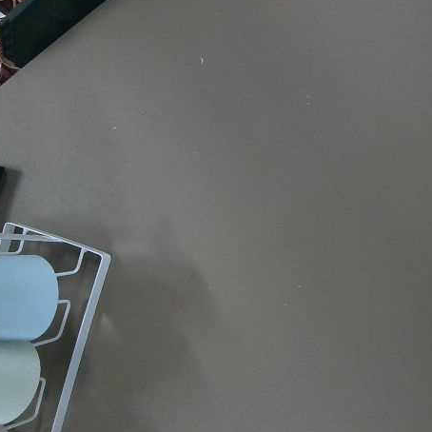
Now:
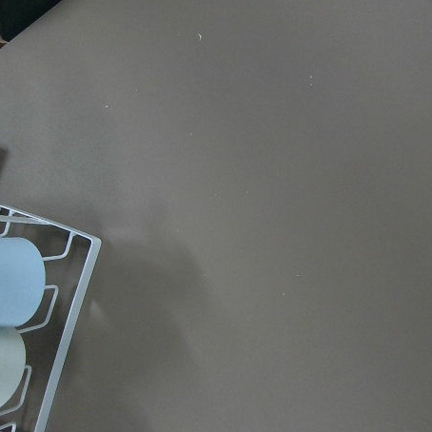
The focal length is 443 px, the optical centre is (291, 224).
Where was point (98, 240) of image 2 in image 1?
[108, 255]
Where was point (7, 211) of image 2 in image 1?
[21, 230]
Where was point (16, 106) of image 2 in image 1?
[29, 129]
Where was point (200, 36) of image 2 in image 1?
[202, 60]
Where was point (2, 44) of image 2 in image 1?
[15, 70]
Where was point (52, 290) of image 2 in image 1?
[65, 304]
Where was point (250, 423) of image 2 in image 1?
[256, 431]
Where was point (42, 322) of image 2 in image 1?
[55, 335]
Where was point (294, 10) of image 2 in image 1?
[290, 33]
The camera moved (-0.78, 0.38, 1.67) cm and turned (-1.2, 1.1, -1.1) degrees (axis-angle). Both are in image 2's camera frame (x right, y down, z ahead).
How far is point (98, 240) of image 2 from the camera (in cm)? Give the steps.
Same point in image 1: (108, 255)
Lens distortion: small
Corrected for the turn = (108, 255) rotated by (1.2, -1.1, 1.1) degrees = (98, 242)
Shift in y = 242 - 240 = 2 px, too small to triangulate
Depth ≈ 44.2 cm
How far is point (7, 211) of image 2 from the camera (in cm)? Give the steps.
Same point in image 1: (21, 230)
Lens distortion: small
Corrected for the turn = (21, 230) rotated by (1.2, -1.1, 1.1) degrees = (9, 215)
Shift in y = 215 - 211 = 4 px, too small to triangulate
Depth ≈ 46.7 cm
